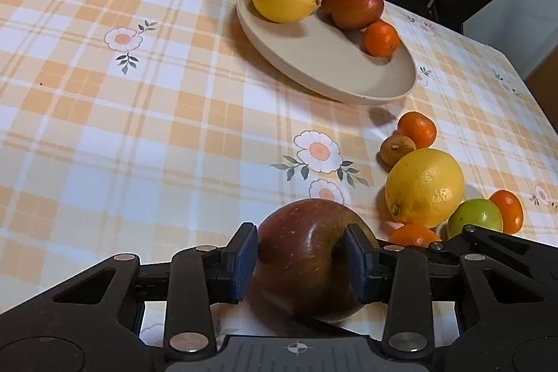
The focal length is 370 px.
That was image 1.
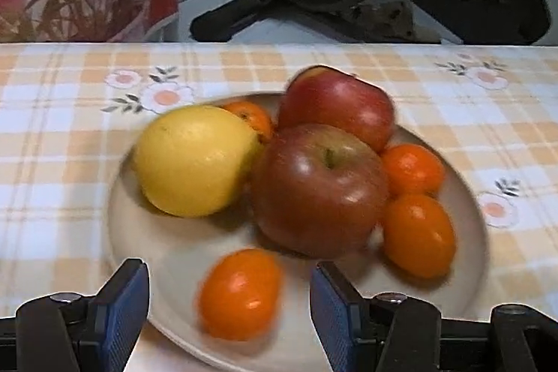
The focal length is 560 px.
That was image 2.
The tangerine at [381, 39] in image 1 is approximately 3.9 centimeters in width.
